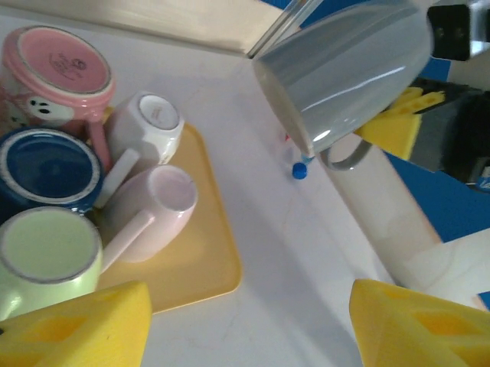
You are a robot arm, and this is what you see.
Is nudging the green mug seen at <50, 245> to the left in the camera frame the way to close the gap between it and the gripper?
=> No
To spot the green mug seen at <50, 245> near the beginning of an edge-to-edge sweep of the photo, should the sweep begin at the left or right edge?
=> Left
